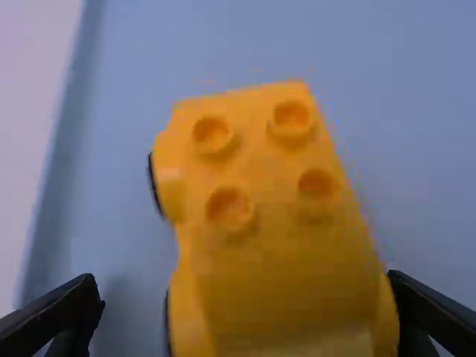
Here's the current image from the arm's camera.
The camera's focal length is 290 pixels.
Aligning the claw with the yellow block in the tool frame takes 0.3in right and 1.2in up.
